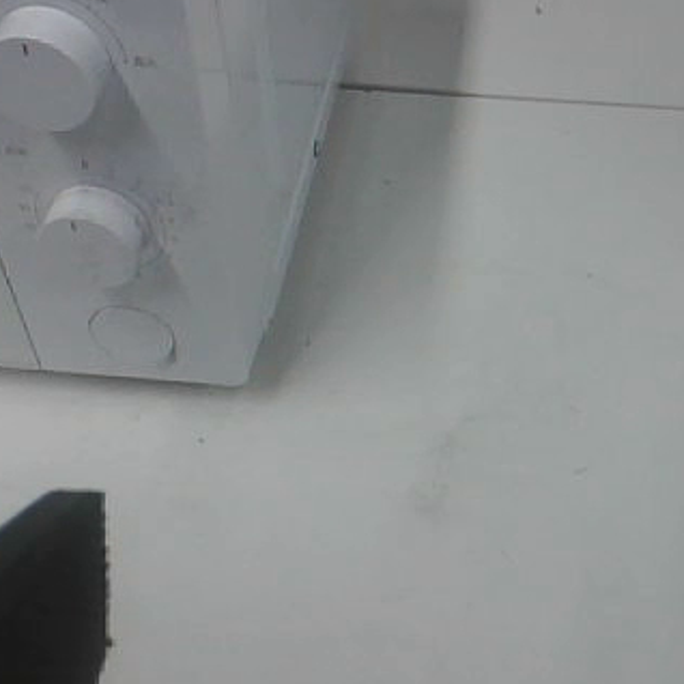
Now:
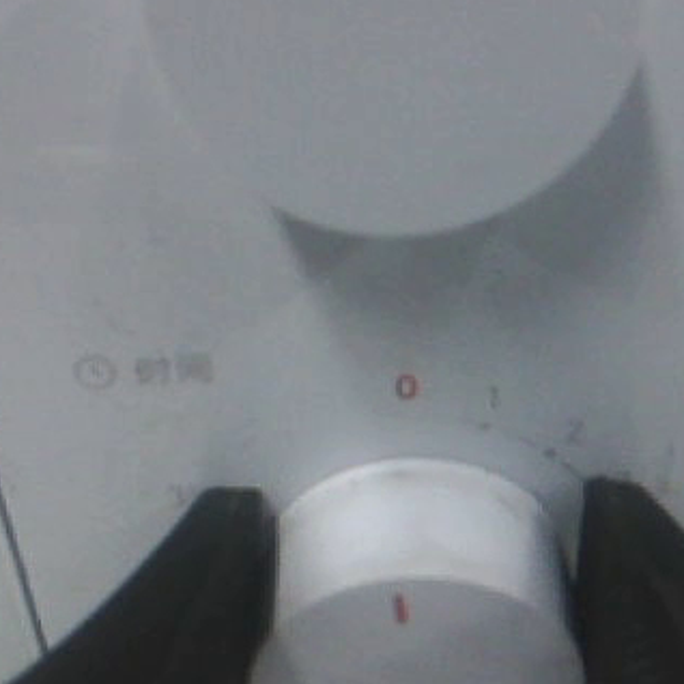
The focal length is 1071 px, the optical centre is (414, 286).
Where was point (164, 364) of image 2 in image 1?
[10, 150]
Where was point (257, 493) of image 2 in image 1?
[40, 191]
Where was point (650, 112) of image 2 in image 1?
[129, 99]
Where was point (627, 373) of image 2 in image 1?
[146, 167]
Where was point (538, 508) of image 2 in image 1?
[128, 203]
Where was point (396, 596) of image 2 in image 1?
[71, 223]
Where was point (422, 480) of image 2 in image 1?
[89, 192]
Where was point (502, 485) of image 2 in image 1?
[116, 196]
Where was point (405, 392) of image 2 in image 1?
[82, 166]
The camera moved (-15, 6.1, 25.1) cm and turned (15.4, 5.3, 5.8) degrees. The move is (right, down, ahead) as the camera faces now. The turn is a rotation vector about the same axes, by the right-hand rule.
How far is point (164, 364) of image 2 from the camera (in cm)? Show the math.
In image 1: (10, 150)
Lens distortion: small
Corrected for the turn = (10, 150) rotated by (-15.4, -5.3, -5.8) degrees = (-109, 489)
Shift in x = -109 − 164 = -273 px
Pixels from centre = -109 − 414 = -523 px
Depth = (focal length × move right − pixels from centre × move ahead) / shift = (1071 × (-15) − (-523) × 25.1) / (-273) = (-16065 − (-13127.3)) / (-273) = -2937.7 / (-273) = 10.8 cm
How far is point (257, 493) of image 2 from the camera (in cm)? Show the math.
In image 1: (40, 191)
Lens distortion: small
Corrected for the turn = (40, 191) rotated by (-15.4, -5.3, -5.8) degrees = (-77, 529)
Shift in x = -77 − 257 = -334 px
Pixels from centre = -77 − 414 = -491 px
Depth = (focal length × move right − pixels from centre × move ahead) / shift = (1071 × (-15) − (-491) × 25.1) / (-334) = (-16065 − (-12324.1)) / (-334) = -3740.9 / (-334) = 11.2 cm
